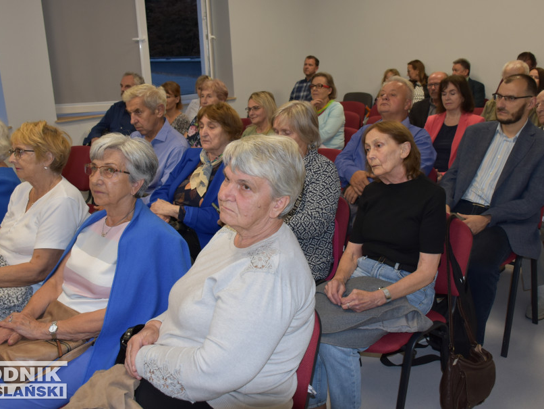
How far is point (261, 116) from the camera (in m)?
3.529
